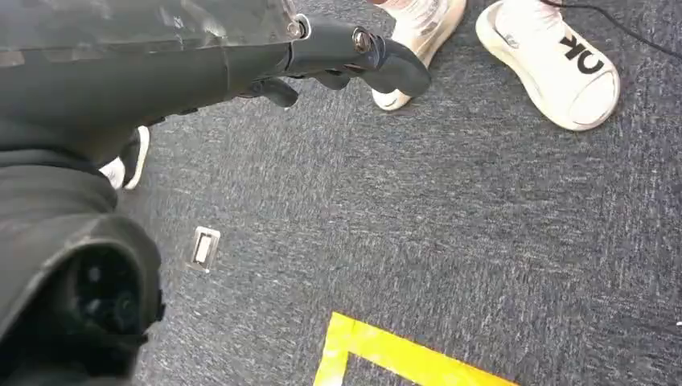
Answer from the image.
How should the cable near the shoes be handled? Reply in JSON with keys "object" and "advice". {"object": "cable", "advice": "Lift it gently without yanking, and keep it clear of people's feet."}
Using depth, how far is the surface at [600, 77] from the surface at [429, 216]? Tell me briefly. Straight-line distance, the surface at [600, 77] to the surface at [429, 216]: 34.9 centimetres.
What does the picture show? A dark robotic arm and hand reach over a grey carpeted floor, with people's shoes nearby and a strip of tape on the floor.
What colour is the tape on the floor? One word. Yellow
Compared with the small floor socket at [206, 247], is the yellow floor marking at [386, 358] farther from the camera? no
